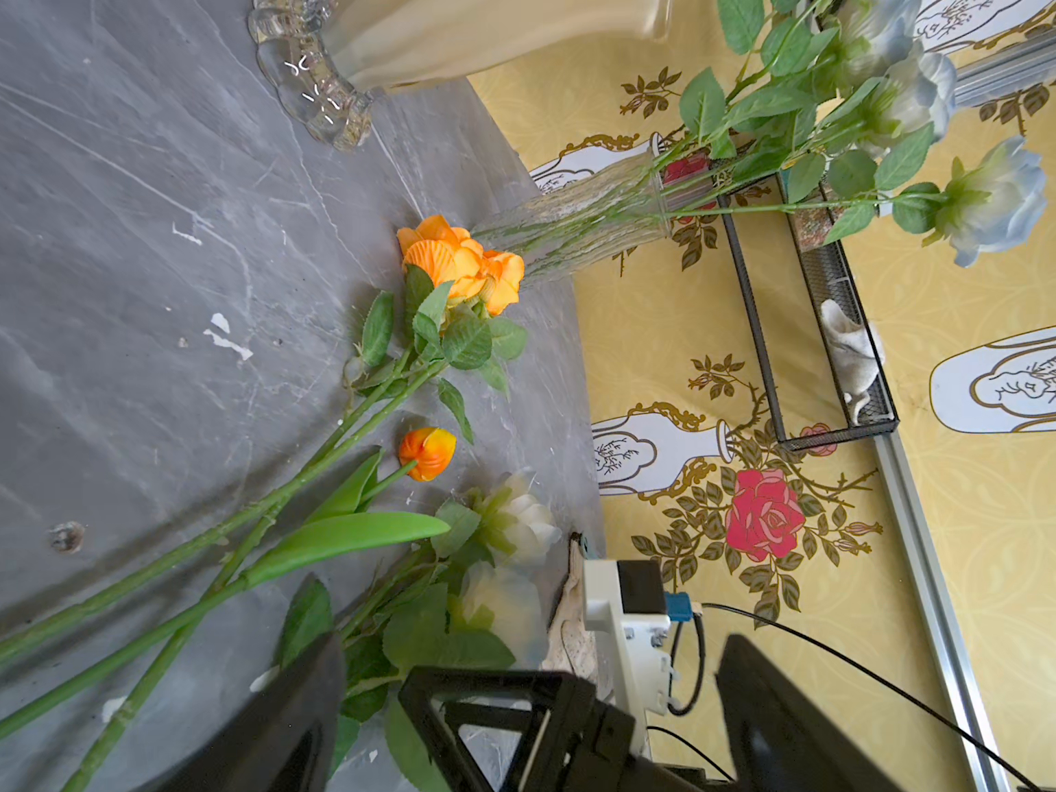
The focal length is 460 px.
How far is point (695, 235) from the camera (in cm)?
84.2
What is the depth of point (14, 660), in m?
0.141
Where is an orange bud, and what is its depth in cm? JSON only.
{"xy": [427, 447], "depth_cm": 30.6}
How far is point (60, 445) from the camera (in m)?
0.160
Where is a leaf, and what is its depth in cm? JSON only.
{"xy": [742, 27], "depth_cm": 33.2}
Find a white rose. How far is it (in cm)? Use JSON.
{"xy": [989, 212], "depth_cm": 38.4}
